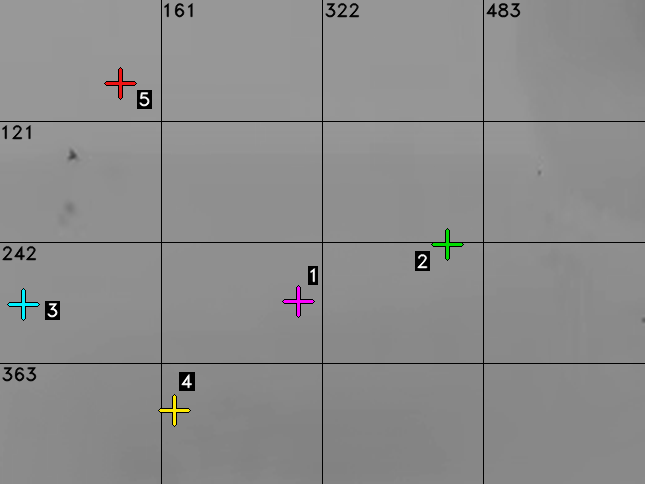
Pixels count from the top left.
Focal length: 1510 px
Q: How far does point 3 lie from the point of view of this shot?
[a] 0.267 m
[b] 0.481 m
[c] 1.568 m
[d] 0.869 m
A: [b] 0.481 m
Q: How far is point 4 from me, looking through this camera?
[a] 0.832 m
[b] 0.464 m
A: [b] 0.464 m
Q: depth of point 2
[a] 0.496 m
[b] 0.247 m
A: [a] 0.496 m
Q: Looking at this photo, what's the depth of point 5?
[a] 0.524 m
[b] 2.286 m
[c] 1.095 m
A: [a] 0.524 m
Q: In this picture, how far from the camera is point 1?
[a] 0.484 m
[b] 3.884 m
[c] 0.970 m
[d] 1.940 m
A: [a] 0.484 m
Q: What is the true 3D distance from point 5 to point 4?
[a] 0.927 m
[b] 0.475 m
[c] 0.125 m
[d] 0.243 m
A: [c] 0.125 m
